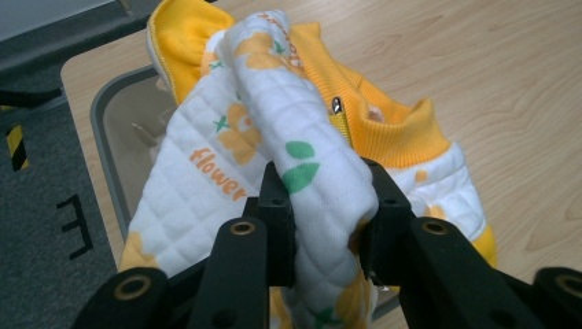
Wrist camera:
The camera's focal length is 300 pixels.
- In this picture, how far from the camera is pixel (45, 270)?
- It's 85.3 cm away.
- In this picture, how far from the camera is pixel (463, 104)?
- It's 34.7 cm away.
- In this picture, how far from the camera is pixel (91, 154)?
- It's 33.4 cm away.
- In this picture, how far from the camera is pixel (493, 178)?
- It's 31.1 cm away.
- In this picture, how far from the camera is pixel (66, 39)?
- It's 116.6 cm away.
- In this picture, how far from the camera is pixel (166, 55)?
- It's 14.9 cm away.
